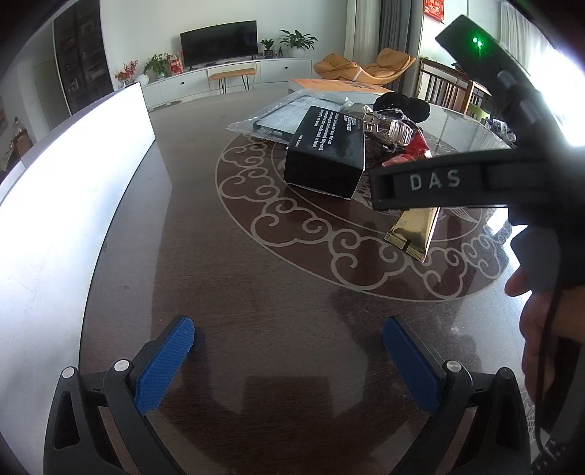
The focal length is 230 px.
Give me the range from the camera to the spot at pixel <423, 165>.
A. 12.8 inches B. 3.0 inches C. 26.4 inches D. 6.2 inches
B
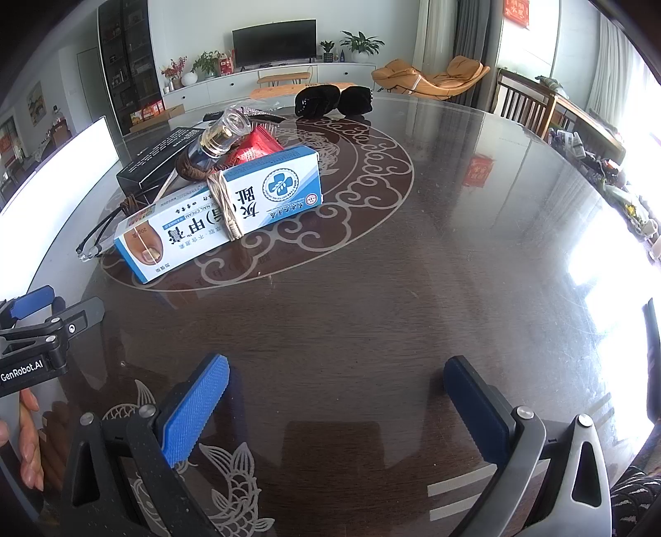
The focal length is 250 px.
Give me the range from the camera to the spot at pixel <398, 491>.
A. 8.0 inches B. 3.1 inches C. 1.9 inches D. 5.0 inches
B
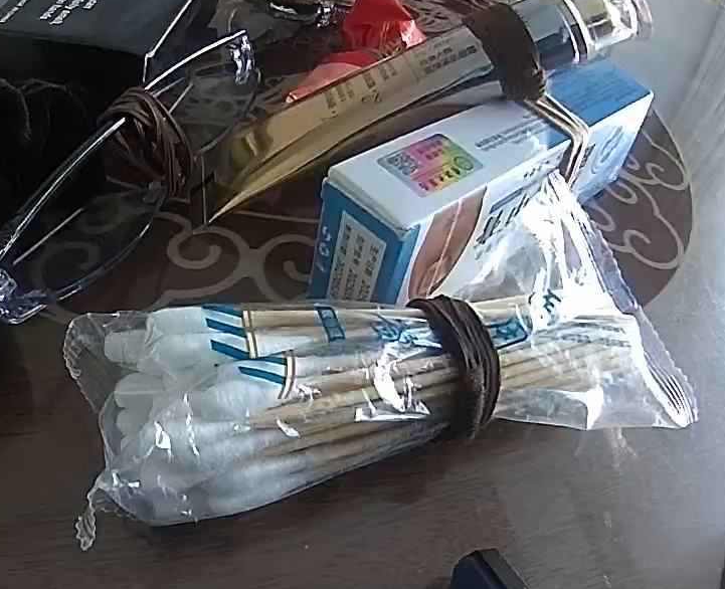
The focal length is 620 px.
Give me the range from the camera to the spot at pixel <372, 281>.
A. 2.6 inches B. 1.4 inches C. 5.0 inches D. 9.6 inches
C
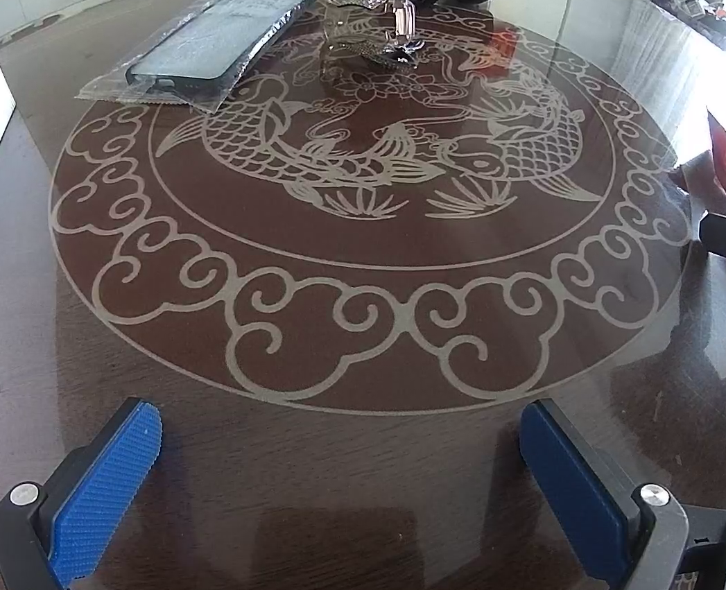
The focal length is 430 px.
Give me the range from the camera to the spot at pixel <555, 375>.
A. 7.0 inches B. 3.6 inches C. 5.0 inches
C
